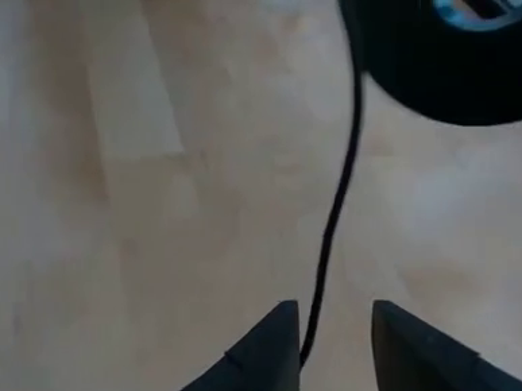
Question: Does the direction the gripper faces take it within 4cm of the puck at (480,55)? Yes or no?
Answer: No.

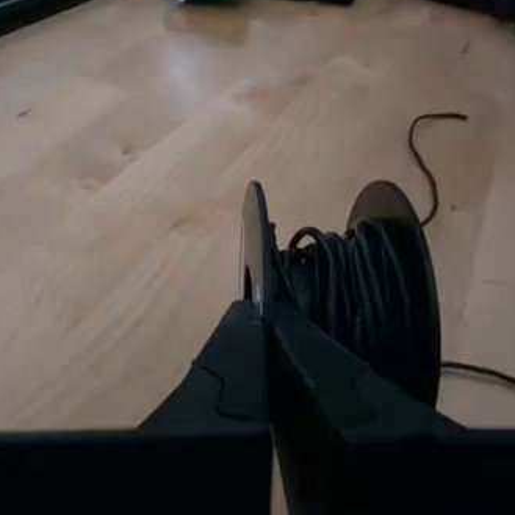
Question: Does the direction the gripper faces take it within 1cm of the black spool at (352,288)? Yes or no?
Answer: No.

